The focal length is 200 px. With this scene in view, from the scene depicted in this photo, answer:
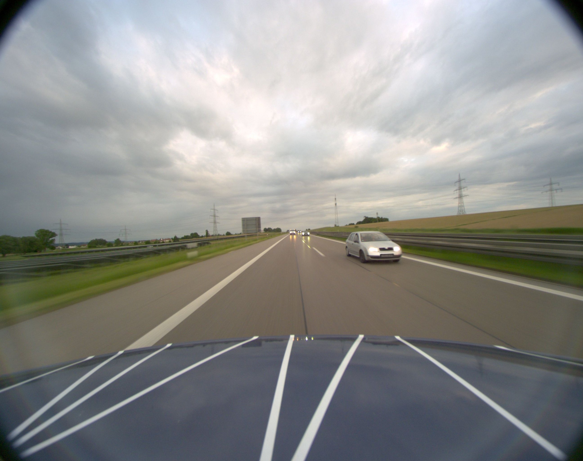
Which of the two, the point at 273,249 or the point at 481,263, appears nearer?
the point at 481,263

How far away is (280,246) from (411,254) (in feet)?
40.6

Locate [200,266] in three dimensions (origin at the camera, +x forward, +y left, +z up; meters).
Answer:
(10.35, 4.65, -1.70)

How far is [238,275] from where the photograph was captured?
26.2 feet

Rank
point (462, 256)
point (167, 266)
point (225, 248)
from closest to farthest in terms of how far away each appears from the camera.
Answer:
point (462, 256), point (167, 266), point (225, 248)

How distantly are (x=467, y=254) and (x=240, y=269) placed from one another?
9.80 meters

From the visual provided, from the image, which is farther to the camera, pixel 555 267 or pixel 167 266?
pixel 167 266

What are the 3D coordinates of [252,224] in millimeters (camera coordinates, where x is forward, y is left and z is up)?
(43370, 8487, 1751)

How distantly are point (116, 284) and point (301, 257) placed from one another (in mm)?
8797

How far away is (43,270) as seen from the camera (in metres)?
47.8

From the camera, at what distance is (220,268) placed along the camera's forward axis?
383 inches

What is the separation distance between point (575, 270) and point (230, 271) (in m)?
10.7

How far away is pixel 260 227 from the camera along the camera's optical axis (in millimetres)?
43305

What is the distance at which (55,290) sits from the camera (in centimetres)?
610

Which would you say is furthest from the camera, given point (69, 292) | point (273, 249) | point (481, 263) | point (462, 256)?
point (273, 249)

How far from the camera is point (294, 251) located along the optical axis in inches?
646

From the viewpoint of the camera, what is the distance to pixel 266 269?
897cm

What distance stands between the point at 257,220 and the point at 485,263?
38408 mm

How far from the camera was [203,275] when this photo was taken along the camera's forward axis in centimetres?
819

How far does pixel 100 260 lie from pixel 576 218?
389 feet

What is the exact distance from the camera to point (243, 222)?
142 feet

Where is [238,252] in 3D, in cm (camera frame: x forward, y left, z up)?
(1717, 456, -163)

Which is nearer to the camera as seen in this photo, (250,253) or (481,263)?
(481,263)
